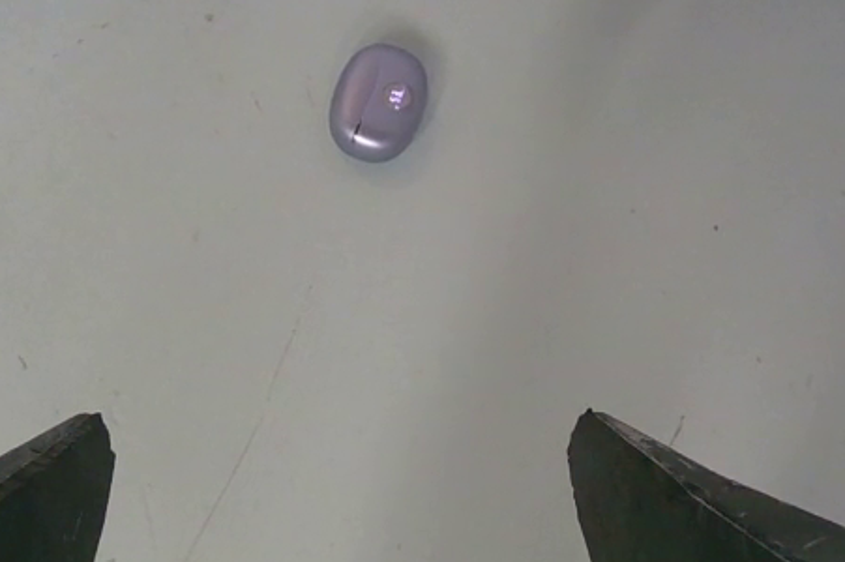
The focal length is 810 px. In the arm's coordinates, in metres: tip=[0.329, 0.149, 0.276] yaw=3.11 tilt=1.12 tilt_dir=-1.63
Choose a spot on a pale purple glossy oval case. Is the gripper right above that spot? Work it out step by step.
Pale purple glossy oval case: at (383, 88)
Going straight down, the gripper lands at: (302, 492)
Offset right in the picture ~ 0.038 m
Offset up in the picture ~ 0.204 m
Picture right, in the arm's axes = (cos(yaw), sin(yaw)) = (cos(3.11), sin(3.11)) = (-1.000, 0.032)
Picture up, in the arm's axes = (-sin(yaw), cos(yaw)) = (-0.032, -1.000)
Move = offset right * picture right + offset up * picture up = 0.038 * (-1.000, 0.032) + 0.204 * (-0.032, -1.000) = (-0.045, -0.203) m
Goal = tip + move = (0.329, 0.149) + (-0.045, -0.203) = (0.284, -0.054) m
Length of the move = sqrt((-0.045)**2 + (-0.203)**2) = 0.208 m
Lined up (within 0.02 m)? 0.208 >= 0.02, so no
